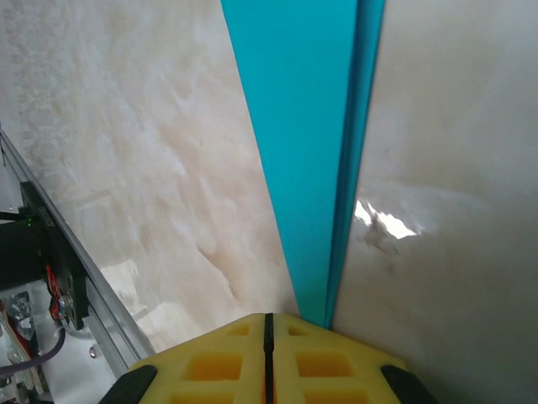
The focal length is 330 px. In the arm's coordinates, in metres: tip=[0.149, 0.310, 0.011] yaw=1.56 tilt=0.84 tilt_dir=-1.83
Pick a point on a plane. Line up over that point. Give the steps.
Plane: at (303, 143)
Going straight down, the gripper lands at: (280, 325)
Error right in the picture ≈ 0.008 m
Error up in the picture ≈ 0.053 m
Picture right, in the arm's axes = (cos(yaw), sin(yaw)) = (cos(1.56), sin(1.56)) = (0.011, 1.000)
Picture up, in the arm's axes = (-sin(yaw), cos(yaw)) = (-1.000, 0.011)
Move = error right × picture right + error up × picture up = 0.008 × (0.011, 1.000) + 0.053 × (-1.000, 0.011) = (-0.053, 0.009) m
New position = tip + move = (0.149, 0.310) + (-0.053, 0.009) = (0.096, 0.319) m
Length of the move = √((-0.053)² + 0.009²) = 0.054 m
Lined up before the move (within 0.02 m)? 0.054 ≥ 0.02, so no
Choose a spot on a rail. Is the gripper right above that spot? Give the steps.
Rail: at (93, 273)
Going straight down, the gripper lands at: (280, 325)
Error right in the picture ≈ -0.197 m
Error up in the picture ≈ -0.055 m, ignoring height (the point only appears above the landing spot because of the viewpoint)
Picture right, in the arm's axes = (cos(yaw), sin(yaw)) = (cos(1.56), sin(1.56)) = (0.011, 1.000)
Picture up, in the arm's axes = (-sin(yaw), cos(yaw)) = (-1.000, 0.011)
Move = error right × picture right + error up × picture up = -0.197 × (0.011, 1.000) + (-0.055) × (-1.000, 0.011) = (0.053, -0.198) m
New position = tip + move = (0.149, 0.310) + (0.053, -0.198) = (0.202, 0.112) m
Length of the move = √(0.053² + (-0.198)²) = 0.205 m
Lined up (within 0.02 m)? 0.205 ≥ 0.02, so no
